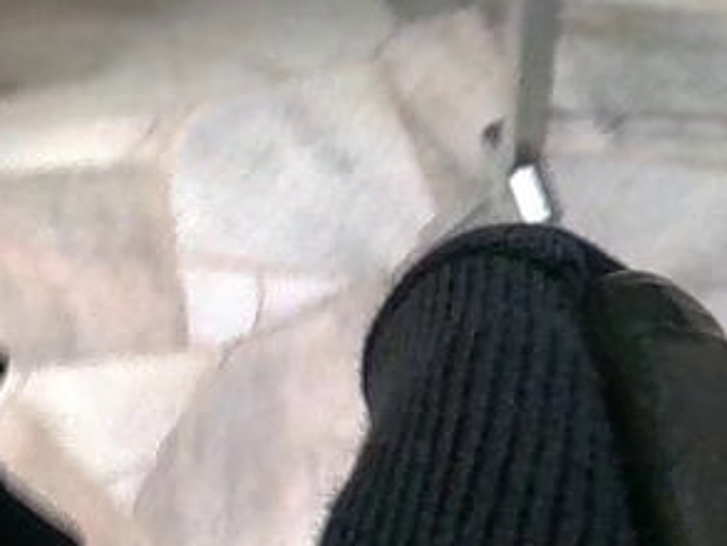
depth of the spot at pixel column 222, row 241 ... 1.060 metres
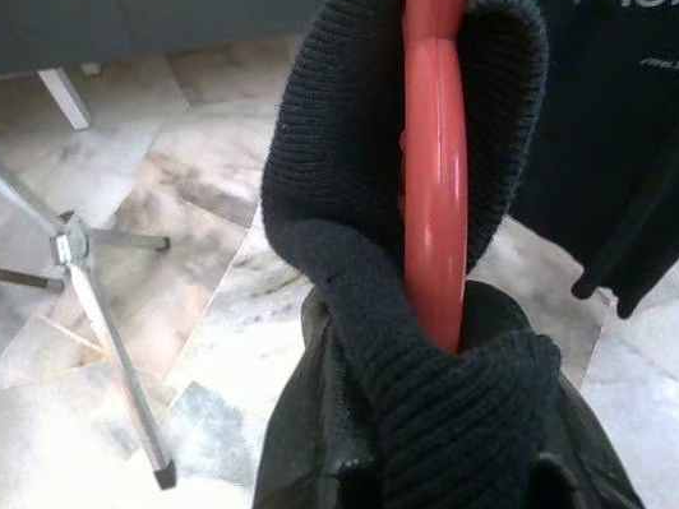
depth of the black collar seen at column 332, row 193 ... 0.094 metres
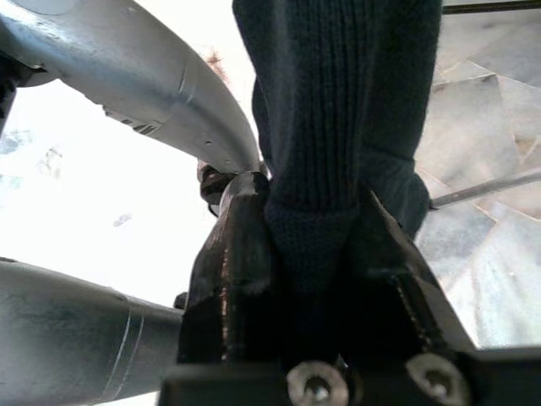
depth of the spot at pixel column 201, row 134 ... 0.346 metres
